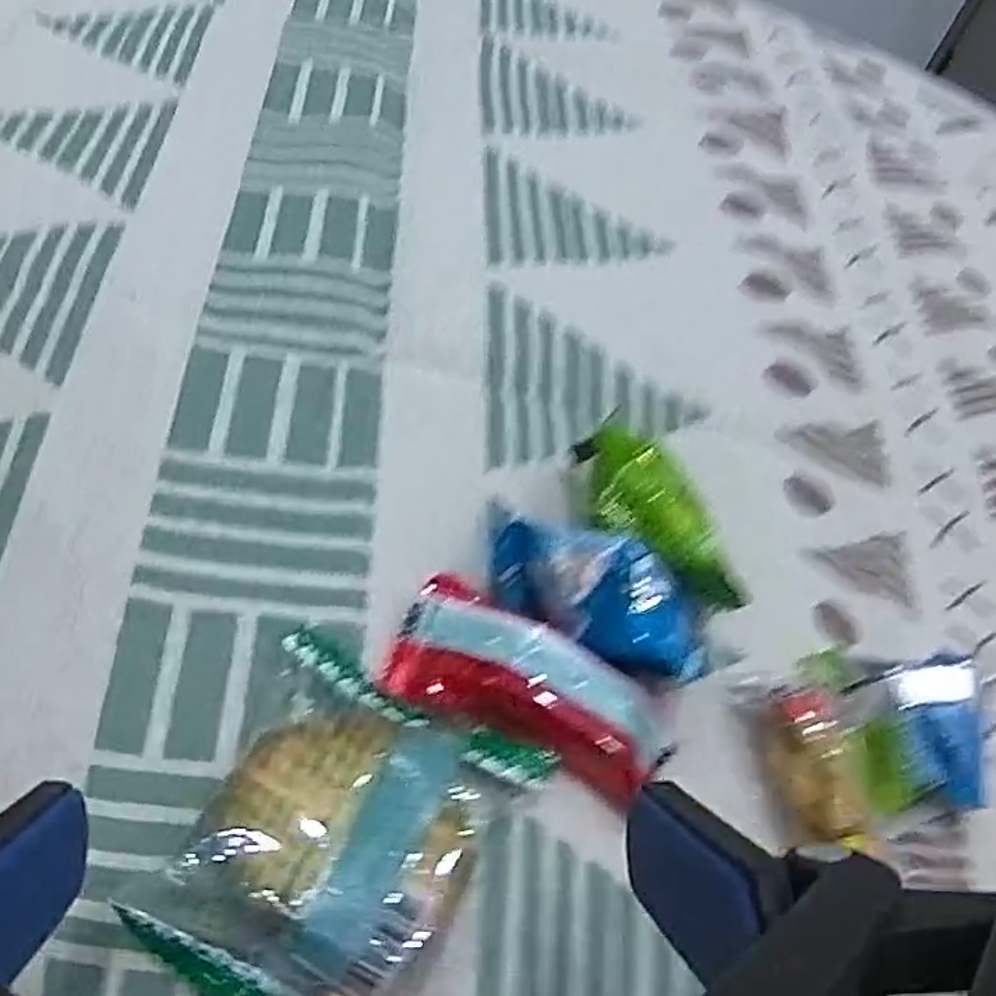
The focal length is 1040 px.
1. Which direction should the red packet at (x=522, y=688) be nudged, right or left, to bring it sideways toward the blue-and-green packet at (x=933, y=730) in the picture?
right
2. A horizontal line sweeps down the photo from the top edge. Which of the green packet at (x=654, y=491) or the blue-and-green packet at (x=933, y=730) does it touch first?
the green packet
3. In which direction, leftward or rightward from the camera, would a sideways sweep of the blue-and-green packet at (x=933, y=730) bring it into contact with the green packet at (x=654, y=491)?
leftward
